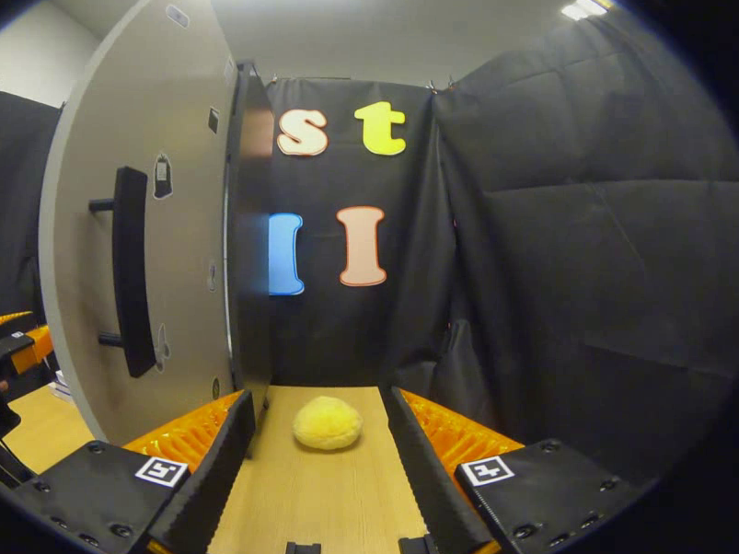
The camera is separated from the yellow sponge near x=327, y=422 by 56.9 cm.
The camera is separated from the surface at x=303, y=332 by 101.5 cm.
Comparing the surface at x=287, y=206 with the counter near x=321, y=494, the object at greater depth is the surface at x=287, y=206.
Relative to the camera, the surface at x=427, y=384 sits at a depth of 102.2 cm.
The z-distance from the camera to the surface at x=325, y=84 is 97.2 cm.
